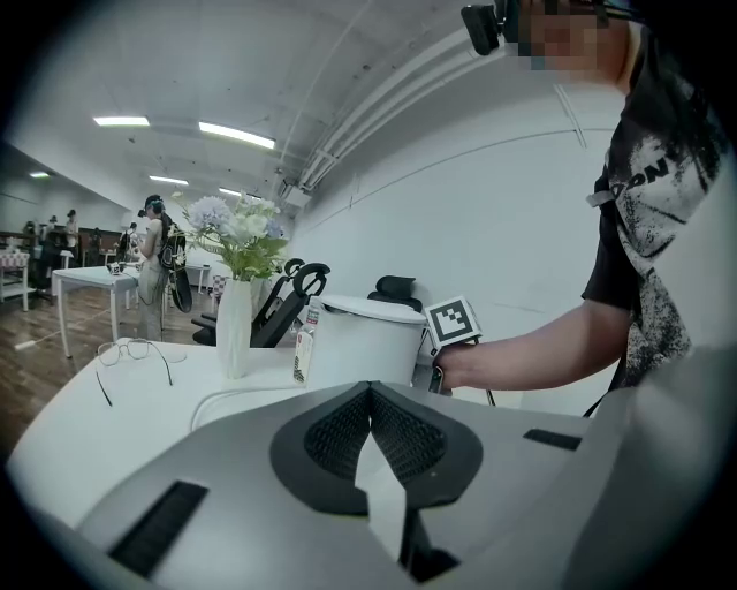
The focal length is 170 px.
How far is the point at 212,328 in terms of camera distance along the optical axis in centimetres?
83.5

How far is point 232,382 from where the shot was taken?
0.965ft

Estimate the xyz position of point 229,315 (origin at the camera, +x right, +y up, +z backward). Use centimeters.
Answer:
(-27.1, -3.8, -28.7)

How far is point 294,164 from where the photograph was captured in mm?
3145

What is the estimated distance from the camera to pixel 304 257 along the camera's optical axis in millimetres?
3948

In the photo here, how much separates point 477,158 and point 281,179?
13.752ft

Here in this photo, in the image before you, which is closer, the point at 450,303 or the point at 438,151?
the point at 450,303

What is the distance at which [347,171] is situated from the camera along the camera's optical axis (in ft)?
8.900

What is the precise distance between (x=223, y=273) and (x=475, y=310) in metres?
5.935

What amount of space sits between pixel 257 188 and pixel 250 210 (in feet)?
18.811

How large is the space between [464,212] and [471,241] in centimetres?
22.3

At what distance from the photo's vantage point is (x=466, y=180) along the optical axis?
3.289 ft

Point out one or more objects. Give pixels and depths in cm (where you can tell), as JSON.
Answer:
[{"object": "kettle", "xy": [362, 340]}, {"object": "vase", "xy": [234, 327], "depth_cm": 29.3}, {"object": "bottle", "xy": [305, 340], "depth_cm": 35.7}]

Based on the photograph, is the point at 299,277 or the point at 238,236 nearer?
the point at 238,236

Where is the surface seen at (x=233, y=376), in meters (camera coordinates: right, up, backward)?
(-0.291, -0.173, -0.300)

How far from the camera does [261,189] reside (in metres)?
4.216

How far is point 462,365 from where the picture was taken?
0.230 metres

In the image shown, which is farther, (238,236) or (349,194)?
(349,194)
